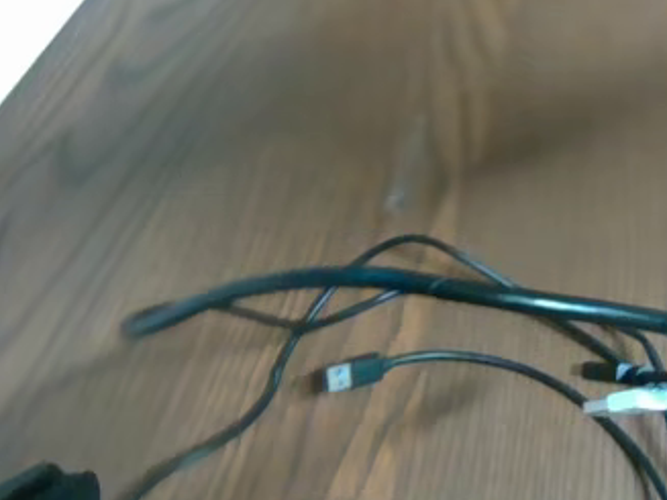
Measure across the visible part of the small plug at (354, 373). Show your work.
Real span ≈ 3.6 cm
Endpoints: (319, 382), (386, 365)
Span in the image = √((386 - 319)² + (382 - 365)²) = 69 px
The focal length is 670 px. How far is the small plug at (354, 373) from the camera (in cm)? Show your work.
Distance from the camera = focal length · real span / span in the image = 670 · 3.6 / 69 = 35.0 cm
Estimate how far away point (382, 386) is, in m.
0.34
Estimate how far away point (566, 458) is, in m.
0.32
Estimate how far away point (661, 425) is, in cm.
32.5
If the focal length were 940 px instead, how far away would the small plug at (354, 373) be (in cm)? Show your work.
Distance from the camera = focal length · real span / span in the image = 940 · 3.6 / 69 = 49.0 cm
